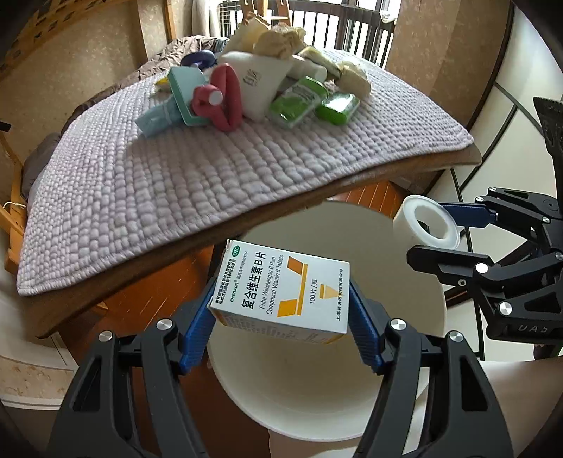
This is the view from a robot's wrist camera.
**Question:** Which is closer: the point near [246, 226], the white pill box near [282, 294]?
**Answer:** The white pill box.

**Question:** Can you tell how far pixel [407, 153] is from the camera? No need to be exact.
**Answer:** Approximately 21 centimetres.

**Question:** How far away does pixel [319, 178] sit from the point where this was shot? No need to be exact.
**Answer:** Approximately 18 centimetres.

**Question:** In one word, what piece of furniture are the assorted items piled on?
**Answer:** Table

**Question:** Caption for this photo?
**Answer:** A black and blue gripper holds a white box with Chinese text above a round white bin, beside a cloth-covered table of assorted items.

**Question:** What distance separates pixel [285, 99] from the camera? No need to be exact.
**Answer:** Approximately 20 centimetres.

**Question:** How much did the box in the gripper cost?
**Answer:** I can't tell what the box cost from the photo.

